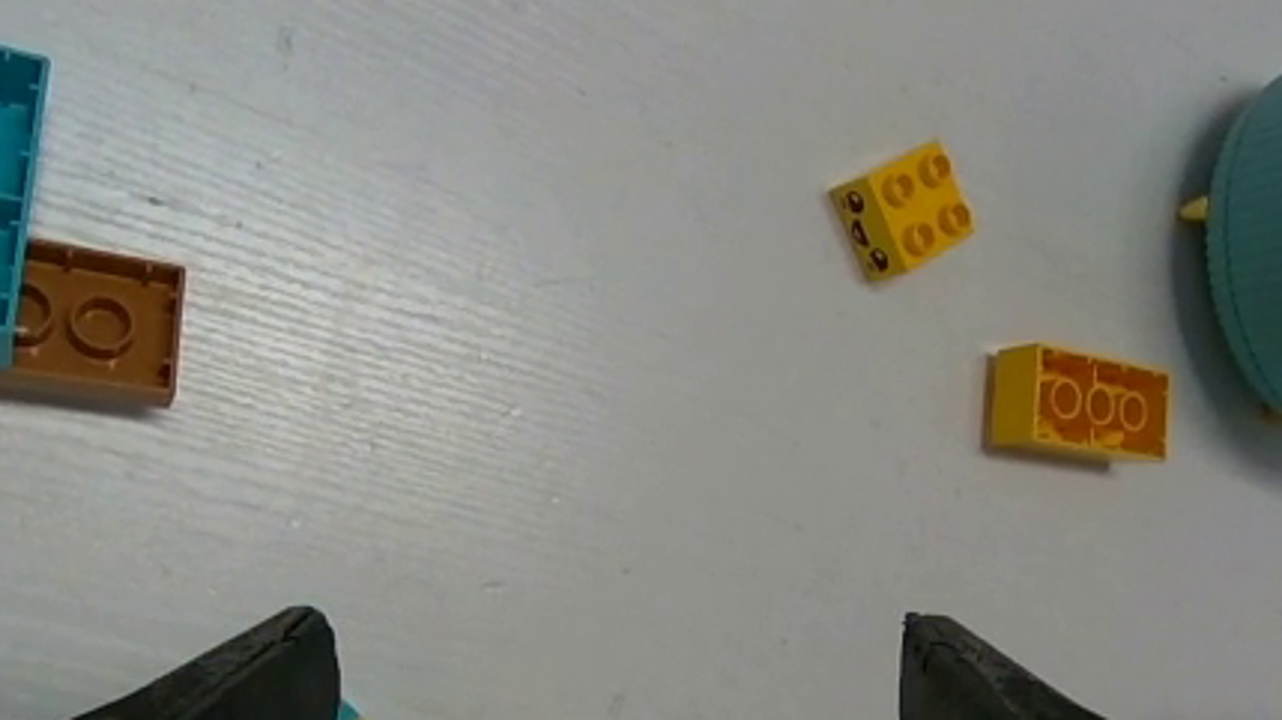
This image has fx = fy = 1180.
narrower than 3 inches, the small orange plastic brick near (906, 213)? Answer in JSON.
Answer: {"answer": true}
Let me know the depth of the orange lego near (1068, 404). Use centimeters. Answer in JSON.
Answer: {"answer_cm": 38}
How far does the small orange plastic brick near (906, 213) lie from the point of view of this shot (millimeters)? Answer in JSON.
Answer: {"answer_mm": 352}
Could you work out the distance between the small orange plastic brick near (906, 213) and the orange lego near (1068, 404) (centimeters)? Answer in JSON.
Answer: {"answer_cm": 9}
